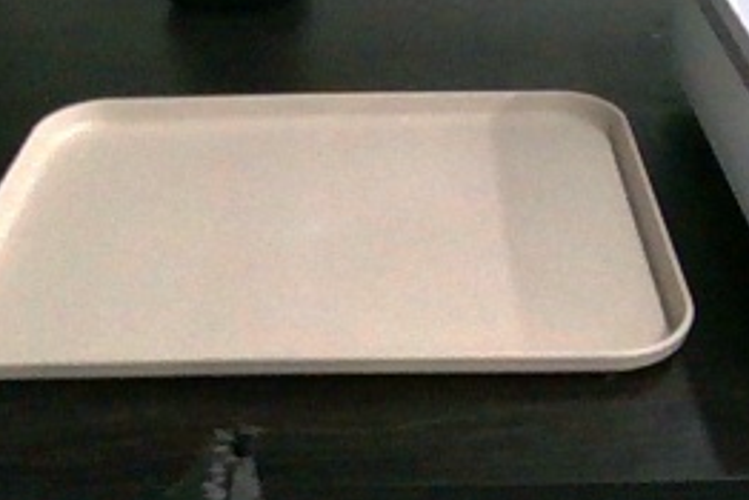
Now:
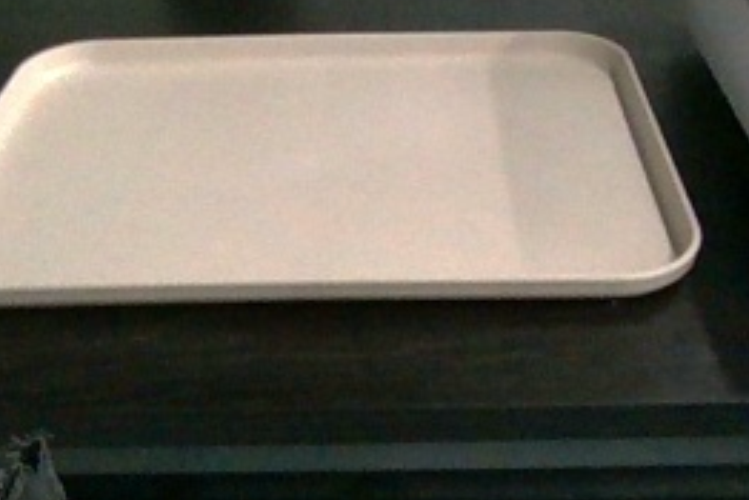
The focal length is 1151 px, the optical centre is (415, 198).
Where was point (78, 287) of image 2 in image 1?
[98, 361]
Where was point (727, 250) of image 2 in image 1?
[719, 321]
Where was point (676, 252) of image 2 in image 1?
[669, 327]
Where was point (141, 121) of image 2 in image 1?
[154, 183]
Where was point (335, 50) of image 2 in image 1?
[341, 108]
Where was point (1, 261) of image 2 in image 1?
[22, 331]
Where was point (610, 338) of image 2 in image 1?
[605, 413]
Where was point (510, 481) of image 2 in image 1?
out of view
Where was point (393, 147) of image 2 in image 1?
[397, 211]
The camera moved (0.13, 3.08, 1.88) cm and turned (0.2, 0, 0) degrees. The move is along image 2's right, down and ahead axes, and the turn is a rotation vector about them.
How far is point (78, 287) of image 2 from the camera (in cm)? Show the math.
In image 1: (98, 361)
Lens distortion: small
Without the rotation = (98, 361) rotated by (-0.2, 0, 0) degrees = (98, 365)
Parallax in y = 365 - 287 = 78 px
Pixels from centre = 365 - 198 = 167 px
Depth = (focal length × move down - pixels from centre × move ahead) / parallax = (1151 × 3.08 - 167 × 1.88) / 78 = (3545.08 - 313.96) / 78 = 3231.12 / 78 = 41.4 cm
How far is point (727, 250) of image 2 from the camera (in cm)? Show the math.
In image 1: (719, 321)
Lens distortion: small
Without the rotation = (719, 321) rotated by (-0.2, 0, 0) degrees = (719, 325)
Parallax in y = 325 - 250 = 75 px
Pixels from centre = 325 - 198 = 127 px
Depth = (focal length × move down - pixels from centre × move ahead) / parallax = (1151 × 3.08 - 127 × 1.88) / 75 = (3545.08 - 238.76) / 75 = 3306.32 / 75 = 44.1 cm
